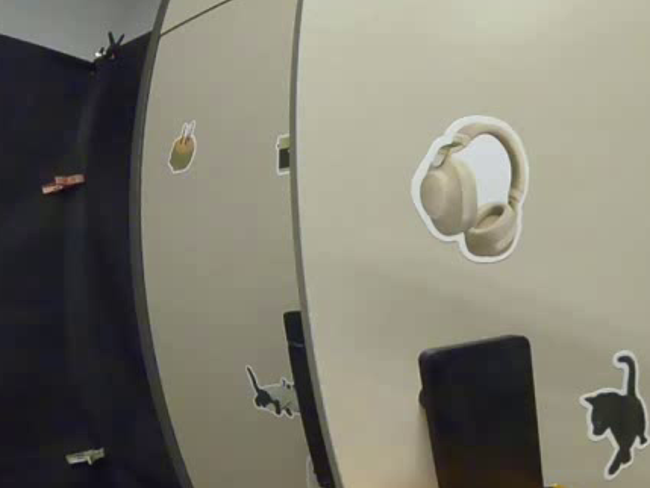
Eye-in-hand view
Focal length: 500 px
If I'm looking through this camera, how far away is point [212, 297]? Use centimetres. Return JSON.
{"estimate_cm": 25.9}
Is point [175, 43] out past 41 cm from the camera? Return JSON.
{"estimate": false}
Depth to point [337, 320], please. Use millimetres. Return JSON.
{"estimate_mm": 132}
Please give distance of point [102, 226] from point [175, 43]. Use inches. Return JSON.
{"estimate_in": 30.5}
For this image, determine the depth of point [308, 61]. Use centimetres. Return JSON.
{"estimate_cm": 14.1}
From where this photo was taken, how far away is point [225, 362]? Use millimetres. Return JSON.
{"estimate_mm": 254}
